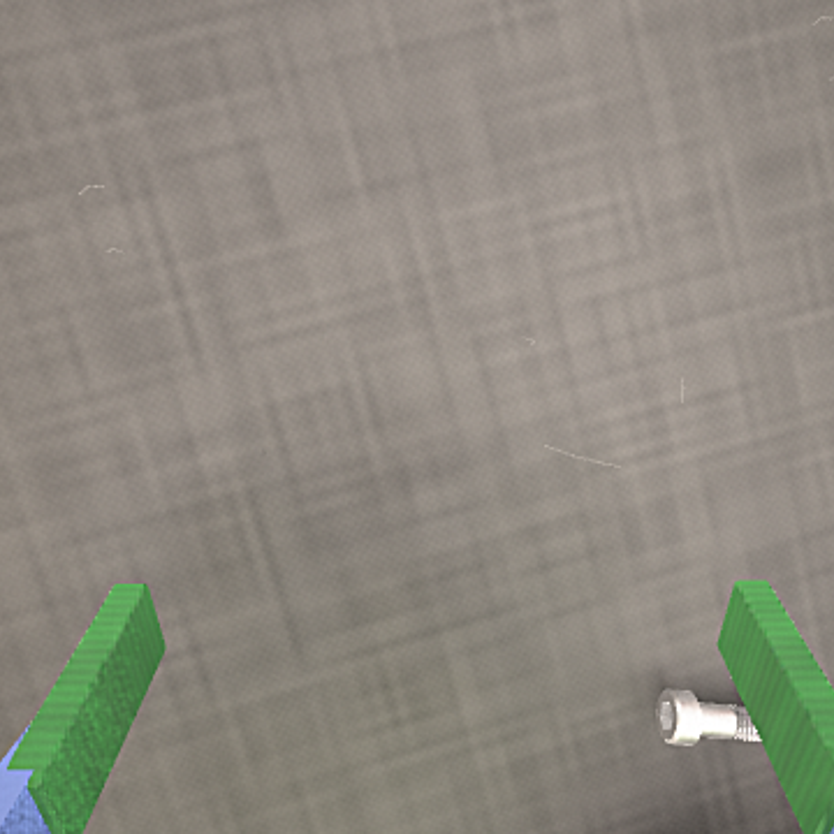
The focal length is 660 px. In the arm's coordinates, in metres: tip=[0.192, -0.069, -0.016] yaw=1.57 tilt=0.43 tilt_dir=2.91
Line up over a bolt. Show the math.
Bolt: at (700, 719)
Where the gripper would land: (426, 559)
Gap right in the image ≈ 0.064 m
Gap up in the image ≈ -0.037 m
Image right, in the arm's axes = (cos(yaw), sin(yaw)) = (cos(1.57), sin(1.57)) = (0.001, 1.000)
Image up, in the arm's axes = (-sin(yaw), cos(yaw)) = (-1.000, 0.001)
Move = gap right × image right + gap up × image up = 0.064 × (0.001, 1.000) + (-0.037) × (-1.000, 0.001) = (0.037, 0.064) m
New position = tip + move = (0.192, -0.069) + (0.037, 0.064) = (0.229, -0.005) m
Length of the move = √(0.037² + 0.064²) = 0.074 m
Already lined up (within 0.02 m)? 0.074 ≥ 0.02, so no
